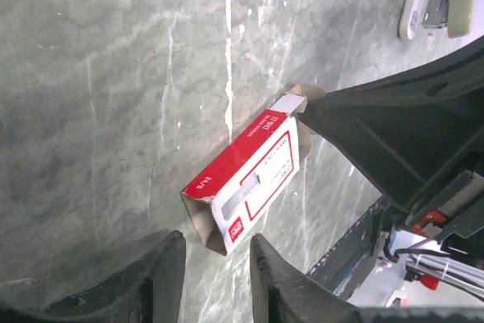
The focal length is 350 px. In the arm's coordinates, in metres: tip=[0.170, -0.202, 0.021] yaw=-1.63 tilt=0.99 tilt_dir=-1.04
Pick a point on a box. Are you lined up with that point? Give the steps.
Box: at (230, 194)
Going straight down, the gripper lands at: (183, 223)
Gap right in the picture ≈ 0.013 m
Gap up in the picture ≈ 0.014 m
Picture right, in the arm's axes = (cos(yaw), sin(yaw)) = (cos(-1.63), sin(-1.63)) = (-0.059, -0.998)
Picture up, in the arm's axes = (-sin(yaw), cos(yaw)) = (0.998, -0.059)
Move = gap right * picture right + gap up * picture up = 0.013 * (-0.059, -0.998) + 0.014 * (0.998, -0.059) = (0.013, -0.014) m
Goal = tip + move = (0.170, -0.202) + (0.013, -0.014) = (0.183, -0.216) m
Distance to move = sqrt(0.013^2 + (-0.014)^2) = 0.019 m
Lined up (within 0.02 m)? 0.019 < 0.02, so yes
